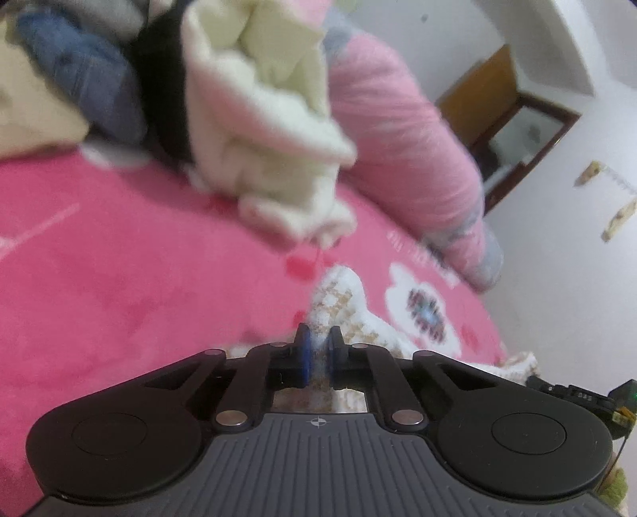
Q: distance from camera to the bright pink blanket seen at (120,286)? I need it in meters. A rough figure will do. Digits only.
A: 0.16
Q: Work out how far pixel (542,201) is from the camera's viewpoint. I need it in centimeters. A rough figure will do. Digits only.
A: 158
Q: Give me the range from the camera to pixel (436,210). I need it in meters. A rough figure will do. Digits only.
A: 0.72
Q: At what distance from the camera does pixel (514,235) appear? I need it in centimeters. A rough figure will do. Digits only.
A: 168
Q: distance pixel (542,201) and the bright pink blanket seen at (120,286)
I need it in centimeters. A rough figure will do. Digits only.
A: 219
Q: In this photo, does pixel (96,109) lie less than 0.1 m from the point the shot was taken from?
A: no
